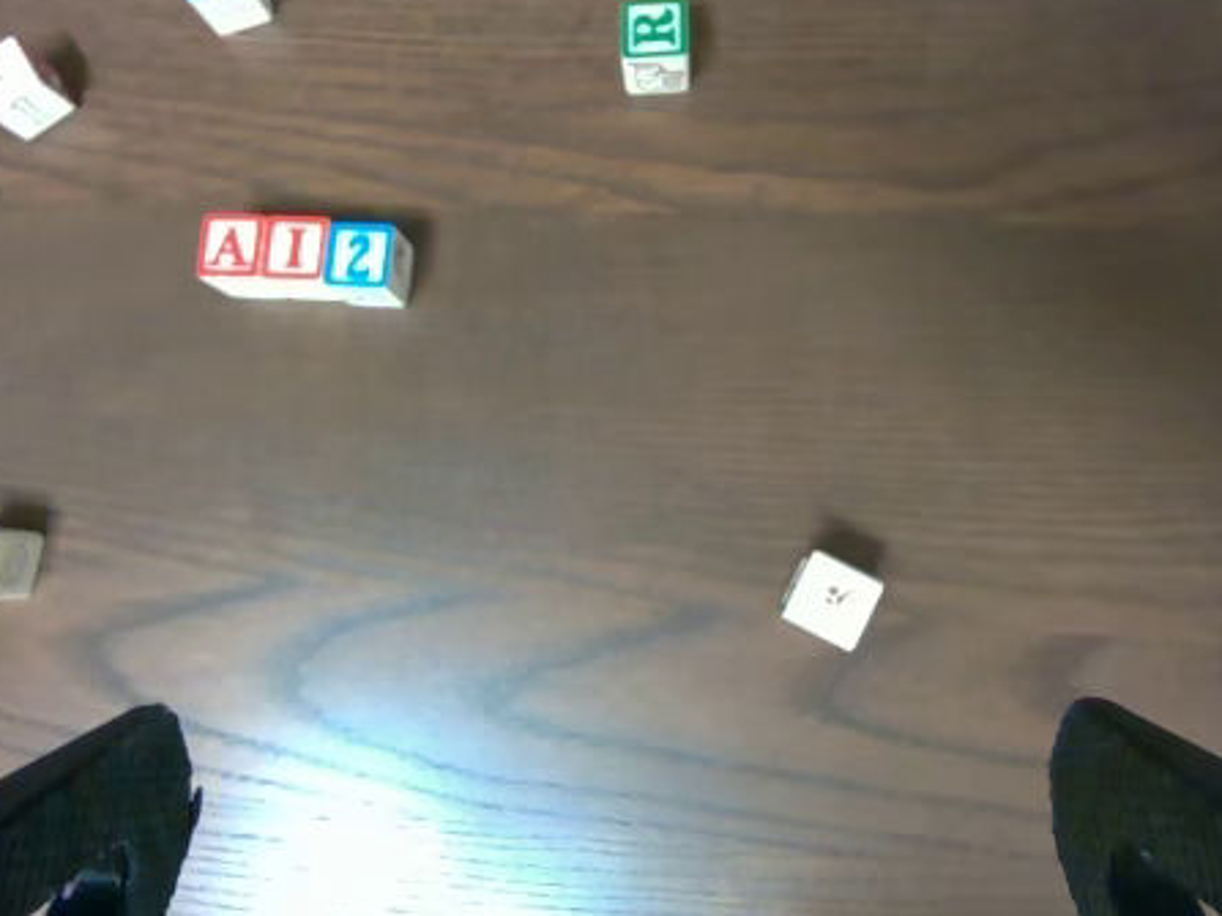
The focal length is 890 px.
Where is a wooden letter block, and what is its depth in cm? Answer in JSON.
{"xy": [654, 17], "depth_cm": 39.1}
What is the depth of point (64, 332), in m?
0.43
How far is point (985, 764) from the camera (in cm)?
36.6
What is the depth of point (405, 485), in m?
0.41
